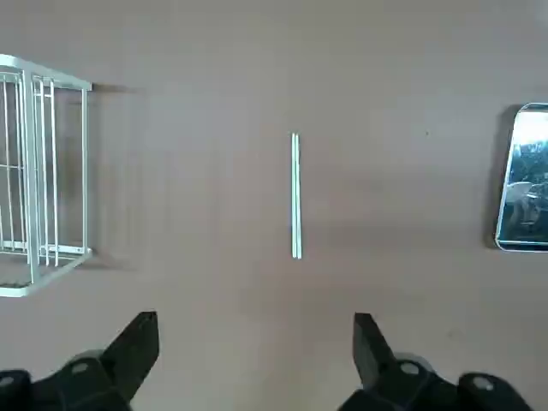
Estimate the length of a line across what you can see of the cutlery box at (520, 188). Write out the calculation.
Actual size ≈ 25.9 cm
Opposite edges: (520, 108), (520, 251)
Size in pixels = 251 − 108 = 143 px
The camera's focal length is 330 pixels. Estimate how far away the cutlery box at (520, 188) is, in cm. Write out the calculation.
Distance from the camera = focal length × actual size / size in pixels = 330 × 25.9 / 143 = 59.8 cm
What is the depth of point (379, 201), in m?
0.609
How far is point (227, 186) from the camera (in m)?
0.605
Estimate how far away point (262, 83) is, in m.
0.575
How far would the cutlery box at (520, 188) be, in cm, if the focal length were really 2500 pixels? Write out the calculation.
Distance from the camera = focal length × actual size / size in pixels = 2500 × 25.9 / 143 = 452.8 cm
